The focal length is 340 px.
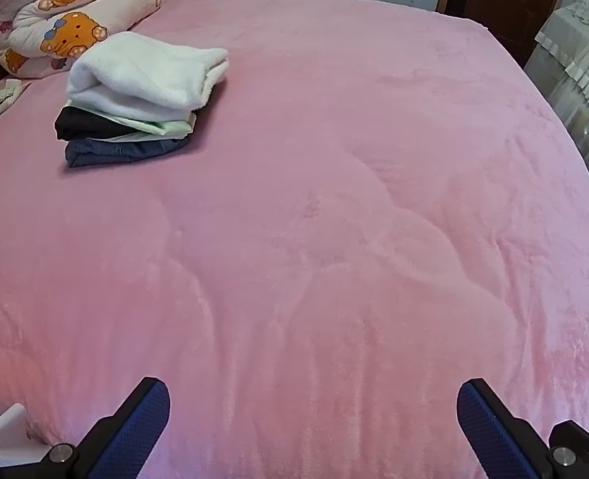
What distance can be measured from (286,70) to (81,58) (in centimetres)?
48.8

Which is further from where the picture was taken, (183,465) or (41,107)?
(41,107)

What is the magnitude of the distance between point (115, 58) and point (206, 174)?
0.975ft

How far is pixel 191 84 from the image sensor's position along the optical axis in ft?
1.818

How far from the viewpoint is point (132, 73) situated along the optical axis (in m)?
0.515

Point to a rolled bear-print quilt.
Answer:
(73, 18)

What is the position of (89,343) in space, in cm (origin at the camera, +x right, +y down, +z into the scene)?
(-28.6, 13.3, 39.8)

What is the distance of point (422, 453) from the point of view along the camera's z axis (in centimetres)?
34.0

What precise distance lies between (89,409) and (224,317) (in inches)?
8.95

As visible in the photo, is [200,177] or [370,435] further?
[200,177]

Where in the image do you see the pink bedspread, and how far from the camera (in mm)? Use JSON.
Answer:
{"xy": [338, 218], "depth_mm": 522}

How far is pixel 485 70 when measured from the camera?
893 mm

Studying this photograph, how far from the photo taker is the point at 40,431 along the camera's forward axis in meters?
0.344

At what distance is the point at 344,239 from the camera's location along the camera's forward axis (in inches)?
19.77

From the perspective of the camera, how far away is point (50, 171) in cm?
59.4

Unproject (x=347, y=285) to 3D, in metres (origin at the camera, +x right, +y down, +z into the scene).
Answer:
(0.072, 0.062, 0.460)

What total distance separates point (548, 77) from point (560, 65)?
12.7 centimetres

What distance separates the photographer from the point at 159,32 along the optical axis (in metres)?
1.034

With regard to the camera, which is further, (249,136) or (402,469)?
(249,136)
